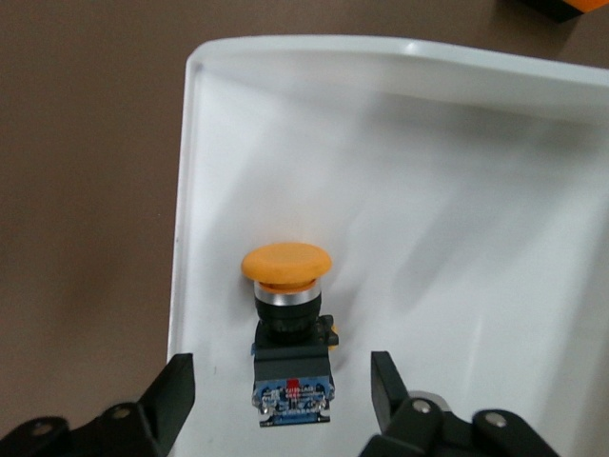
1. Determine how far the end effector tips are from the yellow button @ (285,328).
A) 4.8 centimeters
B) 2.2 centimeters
B) 2.2 centimeters
